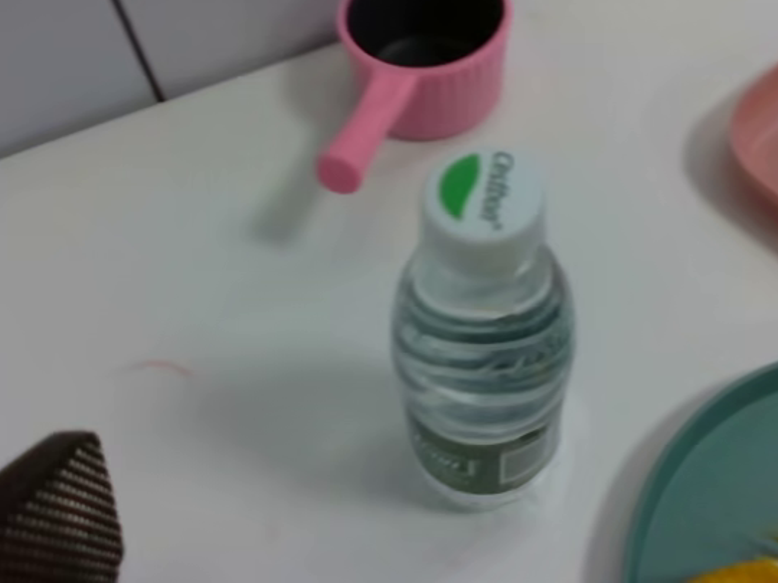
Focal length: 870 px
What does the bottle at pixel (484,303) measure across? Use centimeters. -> around 6.1 centimeters
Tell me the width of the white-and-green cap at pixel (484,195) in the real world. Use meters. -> around 0.035 meters
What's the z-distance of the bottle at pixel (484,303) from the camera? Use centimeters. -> around 27.1 centimeters
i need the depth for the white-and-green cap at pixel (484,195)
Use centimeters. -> around 26.0 centimeters
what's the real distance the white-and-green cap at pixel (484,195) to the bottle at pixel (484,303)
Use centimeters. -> around 3.5 centimeters
